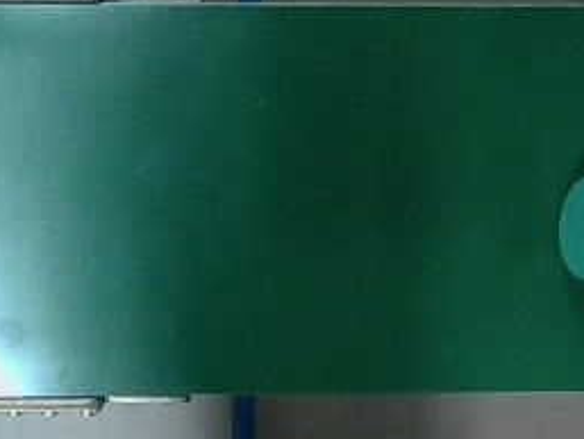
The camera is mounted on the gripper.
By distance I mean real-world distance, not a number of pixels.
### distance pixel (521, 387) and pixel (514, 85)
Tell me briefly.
Estimated: 11.6 cm.

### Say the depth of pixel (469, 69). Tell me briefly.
Somewhere near 40.0 cm.

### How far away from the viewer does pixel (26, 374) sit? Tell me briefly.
That's 39.9 cm.

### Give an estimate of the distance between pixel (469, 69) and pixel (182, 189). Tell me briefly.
It comes to 11.7 cm.

